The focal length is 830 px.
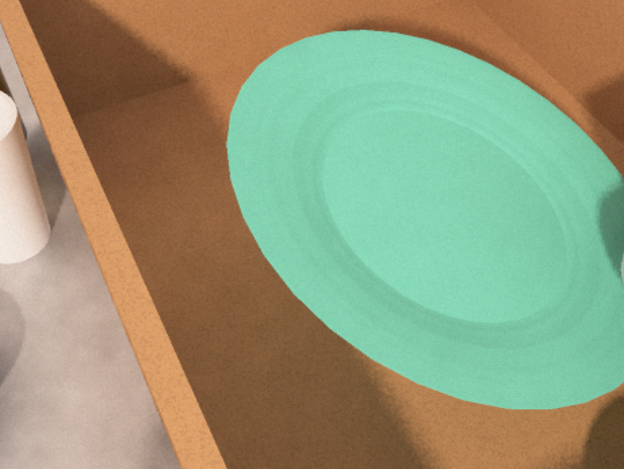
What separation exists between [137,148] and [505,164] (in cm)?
29.2

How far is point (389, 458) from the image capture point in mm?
466

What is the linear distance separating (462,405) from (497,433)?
0.026 metres

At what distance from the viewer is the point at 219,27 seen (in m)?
0.671

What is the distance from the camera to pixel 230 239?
22.80 inches

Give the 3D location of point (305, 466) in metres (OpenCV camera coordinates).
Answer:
(-0.004, 0.130, 0.465)

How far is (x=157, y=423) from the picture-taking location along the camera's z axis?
1.614 ft

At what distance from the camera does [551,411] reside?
1.572 ft

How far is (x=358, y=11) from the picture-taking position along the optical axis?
28.34 inches

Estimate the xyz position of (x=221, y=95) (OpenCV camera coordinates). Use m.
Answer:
(-0.073, -0.112, 0.681)

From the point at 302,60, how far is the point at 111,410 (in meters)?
0.233

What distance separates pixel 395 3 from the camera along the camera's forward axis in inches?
28.80

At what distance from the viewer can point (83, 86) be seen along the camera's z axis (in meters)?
0.654

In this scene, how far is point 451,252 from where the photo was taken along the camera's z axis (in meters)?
0.430

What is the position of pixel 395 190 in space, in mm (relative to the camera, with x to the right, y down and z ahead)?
(45, -24, 445)
